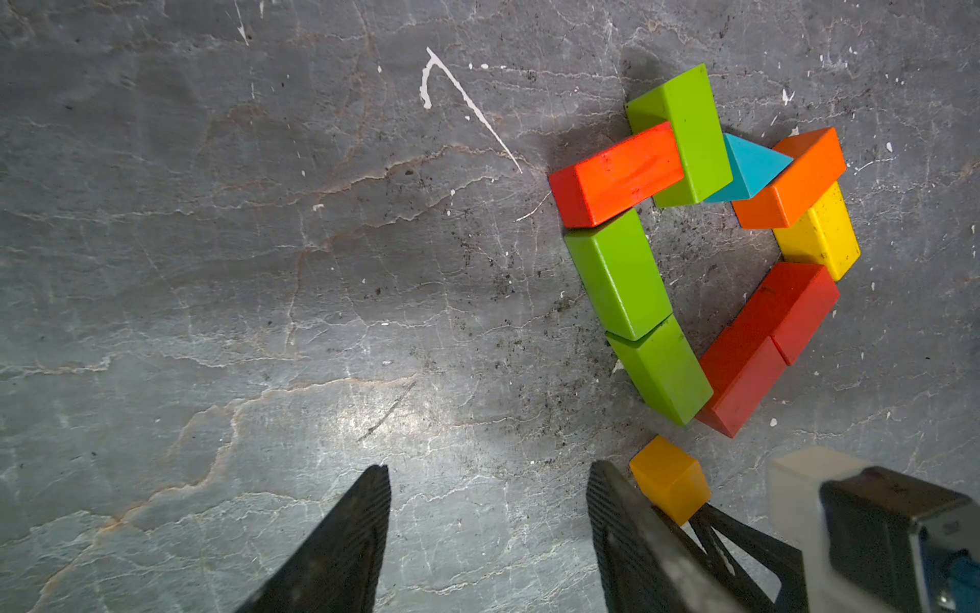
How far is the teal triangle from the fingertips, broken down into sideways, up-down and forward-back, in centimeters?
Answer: Right: 14.9 centimeters, up: 6.2 centimeters, forward: 14.0 centimeters
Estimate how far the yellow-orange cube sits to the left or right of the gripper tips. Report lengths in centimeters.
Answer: Right: 11.0 centimeters
